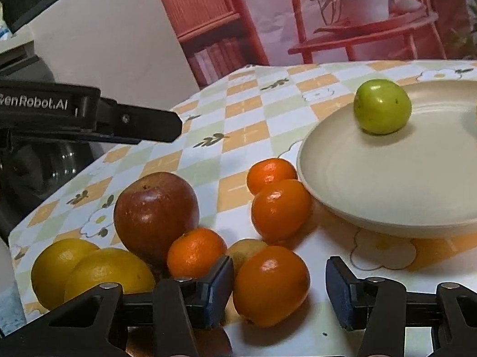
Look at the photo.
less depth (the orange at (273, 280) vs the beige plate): the orange
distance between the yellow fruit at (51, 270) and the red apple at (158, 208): 0.087 metres
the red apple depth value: 0.206 metres
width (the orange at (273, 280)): 0.036 metres
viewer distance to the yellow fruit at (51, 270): 0.182 metres
